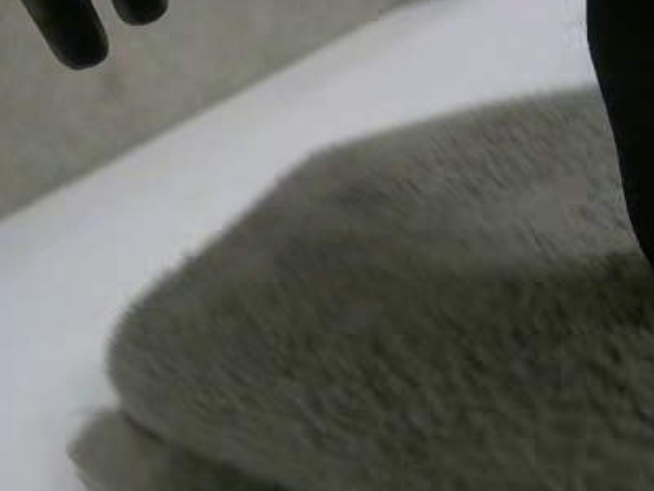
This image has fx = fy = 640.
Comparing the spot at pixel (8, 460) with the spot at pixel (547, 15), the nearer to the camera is the spot at pixel (8, 460).
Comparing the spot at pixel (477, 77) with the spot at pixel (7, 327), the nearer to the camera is the spot at pixel (7, 327).
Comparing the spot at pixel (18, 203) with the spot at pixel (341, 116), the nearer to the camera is the spot at pixel (341, 116).
